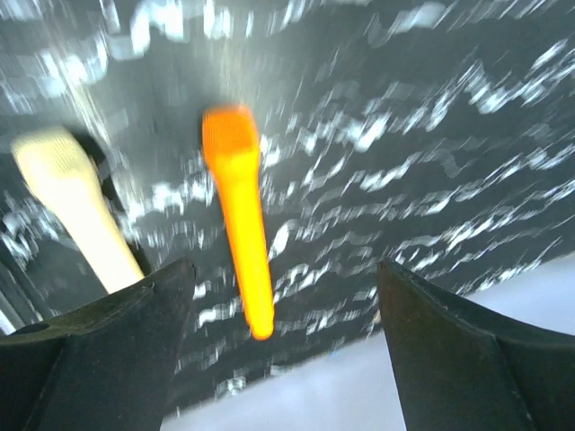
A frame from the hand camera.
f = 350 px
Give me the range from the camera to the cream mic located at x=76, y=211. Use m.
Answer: About 0.270m.
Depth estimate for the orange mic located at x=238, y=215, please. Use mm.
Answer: The camera is 309mm from the orange mic located at x=238, y=215.
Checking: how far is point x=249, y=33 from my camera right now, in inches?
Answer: Approximately 11.5in.
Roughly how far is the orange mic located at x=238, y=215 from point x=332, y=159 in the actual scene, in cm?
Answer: Around 11.4cm.
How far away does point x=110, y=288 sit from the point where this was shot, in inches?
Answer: That's 12.3in.
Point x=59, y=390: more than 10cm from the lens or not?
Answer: nope
